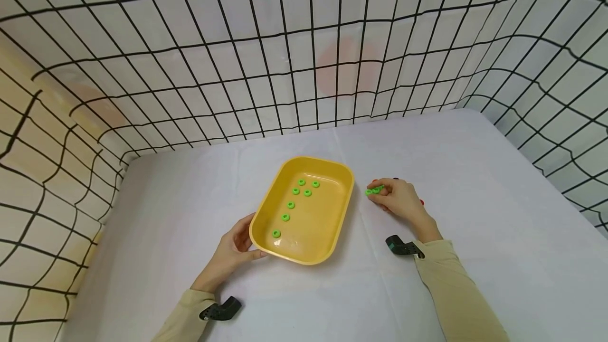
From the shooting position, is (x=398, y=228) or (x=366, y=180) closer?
(x=398, y=228)

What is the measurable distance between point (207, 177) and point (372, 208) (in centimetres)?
41.4

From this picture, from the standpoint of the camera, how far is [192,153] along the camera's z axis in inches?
25.29

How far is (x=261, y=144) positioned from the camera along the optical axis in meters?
0.641

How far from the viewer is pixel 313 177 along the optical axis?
0.550 metres

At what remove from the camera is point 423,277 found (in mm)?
385

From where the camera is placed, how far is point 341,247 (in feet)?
1.498

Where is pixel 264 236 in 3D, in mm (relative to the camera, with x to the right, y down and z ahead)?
(-72, 146, 468)

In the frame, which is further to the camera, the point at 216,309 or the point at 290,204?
the point at 290,204

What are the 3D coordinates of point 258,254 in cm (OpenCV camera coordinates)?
(-7.1, 16.1, 40.3)

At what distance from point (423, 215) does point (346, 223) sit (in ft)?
0.483

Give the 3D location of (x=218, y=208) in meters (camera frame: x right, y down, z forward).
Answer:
(-0.193, 0.096, 0.551)

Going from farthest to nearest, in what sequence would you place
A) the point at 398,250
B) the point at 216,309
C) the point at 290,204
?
the point at 290,204 > the point at 398,250 > the point at 216,309

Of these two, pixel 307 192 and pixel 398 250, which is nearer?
pixel 398 250

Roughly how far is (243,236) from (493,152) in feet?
2.072

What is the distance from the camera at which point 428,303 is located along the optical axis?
0.382m

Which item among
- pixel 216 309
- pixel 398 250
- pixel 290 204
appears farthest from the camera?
pixel 290 204

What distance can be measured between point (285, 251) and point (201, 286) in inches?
6.19

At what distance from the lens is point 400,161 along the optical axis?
1.833ft

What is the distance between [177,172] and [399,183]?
544 millimetres

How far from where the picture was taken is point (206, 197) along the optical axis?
1.855 feet

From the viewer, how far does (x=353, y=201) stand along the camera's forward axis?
512mm

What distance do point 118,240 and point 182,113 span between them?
354mm
